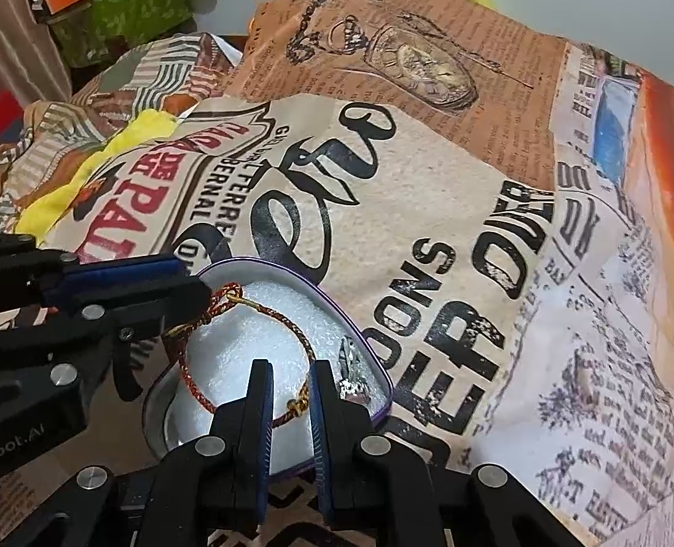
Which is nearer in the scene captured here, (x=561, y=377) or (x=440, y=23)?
(x=561, y=377)

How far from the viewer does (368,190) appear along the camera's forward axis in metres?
0.240

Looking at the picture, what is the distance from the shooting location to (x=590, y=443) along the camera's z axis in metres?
0.135

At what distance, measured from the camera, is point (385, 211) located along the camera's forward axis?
216 millimetres

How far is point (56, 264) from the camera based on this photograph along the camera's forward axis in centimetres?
11.0

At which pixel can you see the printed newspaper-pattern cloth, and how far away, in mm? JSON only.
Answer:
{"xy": [419, 218], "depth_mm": 215}

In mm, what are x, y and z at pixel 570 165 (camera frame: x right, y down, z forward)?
(217, -98, 291)

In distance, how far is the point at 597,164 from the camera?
1.141 ft

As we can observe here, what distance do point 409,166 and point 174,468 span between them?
0.227 metres

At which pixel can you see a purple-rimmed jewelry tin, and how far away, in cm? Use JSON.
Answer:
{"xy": [370, 359], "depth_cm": 15.1}

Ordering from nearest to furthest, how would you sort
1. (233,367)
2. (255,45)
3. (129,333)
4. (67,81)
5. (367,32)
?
(129,333) < (233,367) < (367,32) < (255,45) < (67,81)

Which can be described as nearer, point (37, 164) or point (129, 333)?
point (129, 333)

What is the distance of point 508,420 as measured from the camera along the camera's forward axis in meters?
0.160

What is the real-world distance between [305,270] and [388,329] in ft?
0.174

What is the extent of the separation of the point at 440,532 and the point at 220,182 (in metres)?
0.213

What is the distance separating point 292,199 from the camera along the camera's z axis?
8.29 inches

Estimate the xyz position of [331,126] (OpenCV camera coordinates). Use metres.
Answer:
(-0.002, -0.114, 0.281)

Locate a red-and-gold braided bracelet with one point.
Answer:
(306, 350)

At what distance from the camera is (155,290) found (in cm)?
11.6

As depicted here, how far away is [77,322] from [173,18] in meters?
1.640
